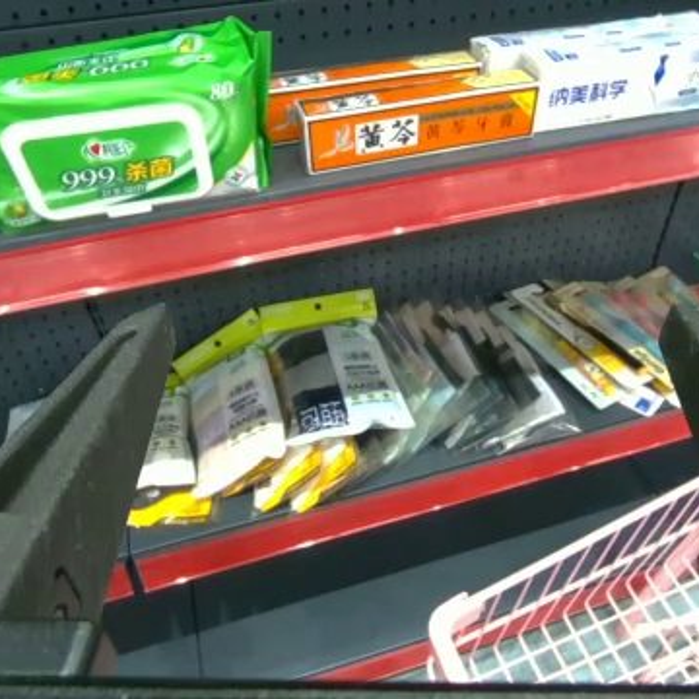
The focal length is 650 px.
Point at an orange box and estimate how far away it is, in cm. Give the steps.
Pixel: (369, 127)
Endpoints: (306, 138), (535, 103)
Span in the image = √((535 - 306)² + (138 - 103)²) = 232 px
True span ≈ 17.7 cm
Distance = focal length × true span / span in the image = 650 × 17.7 / 232 = 49.6 cm
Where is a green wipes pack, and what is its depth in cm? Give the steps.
Pixel: (109, 127)
Endpoints: (76, 46), (104, 215)
Span in the image = √((104 - 76)² + (215 - 46)²) = 171 px
True span ≈ 10.2 cm
Distance = focal length × true span / span in the image = 650 × 10.2 / 171 = 38.8 cm
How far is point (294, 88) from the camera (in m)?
0.484
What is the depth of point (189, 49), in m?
0.396
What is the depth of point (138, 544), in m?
0.708
